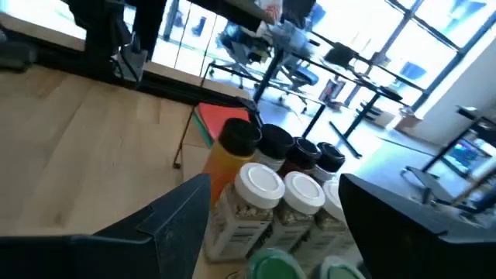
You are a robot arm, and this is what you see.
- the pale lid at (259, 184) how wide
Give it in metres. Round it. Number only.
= 0.04
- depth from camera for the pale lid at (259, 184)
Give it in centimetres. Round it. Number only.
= 22
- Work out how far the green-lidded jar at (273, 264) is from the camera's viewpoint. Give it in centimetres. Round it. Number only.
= 16
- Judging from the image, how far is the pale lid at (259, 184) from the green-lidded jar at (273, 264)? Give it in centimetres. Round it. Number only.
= 7
